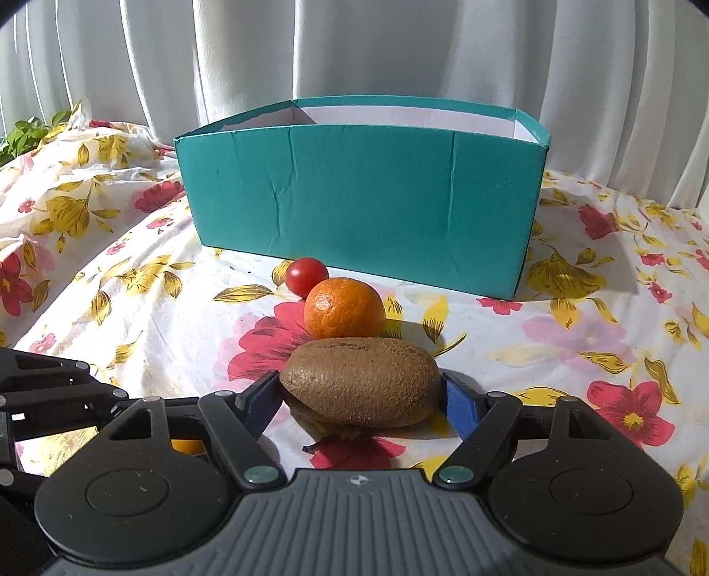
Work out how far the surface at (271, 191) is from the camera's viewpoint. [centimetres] 22.3 centimetres
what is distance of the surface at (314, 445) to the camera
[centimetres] 14.1 centimetres
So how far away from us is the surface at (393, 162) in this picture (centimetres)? 17.6 centimetres
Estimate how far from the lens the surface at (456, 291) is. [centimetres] 22.2 centimetres
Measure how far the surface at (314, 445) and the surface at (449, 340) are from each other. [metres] 0.098 metres
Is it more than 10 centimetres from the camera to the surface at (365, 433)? Yep
